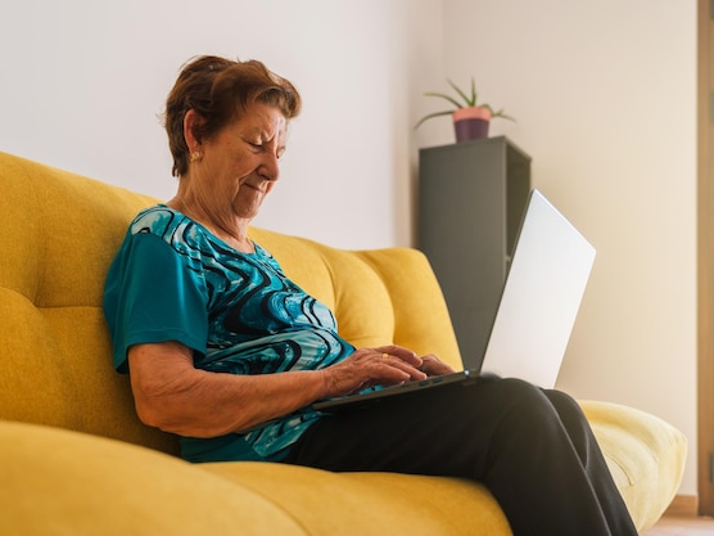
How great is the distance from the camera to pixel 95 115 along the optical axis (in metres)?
1.55

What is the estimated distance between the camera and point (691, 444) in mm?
2939

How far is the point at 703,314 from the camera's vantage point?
2.95 meters

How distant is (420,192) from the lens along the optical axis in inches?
125

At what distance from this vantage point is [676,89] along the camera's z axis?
301 cm

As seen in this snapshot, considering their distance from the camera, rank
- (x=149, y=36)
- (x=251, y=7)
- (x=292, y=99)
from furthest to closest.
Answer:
(x=251, y=7), (x=149, y=36), (x=292, y=99)

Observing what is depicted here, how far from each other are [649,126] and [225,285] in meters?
2.44

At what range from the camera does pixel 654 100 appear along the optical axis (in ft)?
10.00

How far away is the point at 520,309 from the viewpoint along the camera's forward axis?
110cm

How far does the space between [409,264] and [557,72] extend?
1.47 m

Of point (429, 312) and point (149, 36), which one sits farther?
point (429, 312)

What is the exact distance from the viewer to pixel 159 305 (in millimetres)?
1010

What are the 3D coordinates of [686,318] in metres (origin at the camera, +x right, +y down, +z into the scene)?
(1.33, 0.20, 2.96)

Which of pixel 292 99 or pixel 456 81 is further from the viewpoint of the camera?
pixel 456 81

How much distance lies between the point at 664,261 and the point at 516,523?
2.34 meters

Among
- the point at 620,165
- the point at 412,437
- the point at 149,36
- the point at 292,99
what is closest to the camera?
the point at 412,437

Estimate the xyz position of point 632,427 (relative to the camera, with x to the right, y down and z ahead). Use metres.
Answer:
(0.68, 0.39, 1.81)

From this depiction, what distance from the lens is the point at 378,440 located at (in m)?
1.07

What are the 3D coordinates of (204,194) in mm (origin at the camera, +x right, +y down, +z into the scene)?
(-267, -129, 1310)

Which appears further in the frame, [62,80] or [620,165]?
[620,165]

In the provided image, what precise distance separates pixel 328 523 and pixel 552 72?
2.90 metres

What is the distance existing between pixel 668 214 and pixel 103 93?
2.31 m

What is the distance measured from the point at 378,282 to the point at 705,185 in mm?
1659
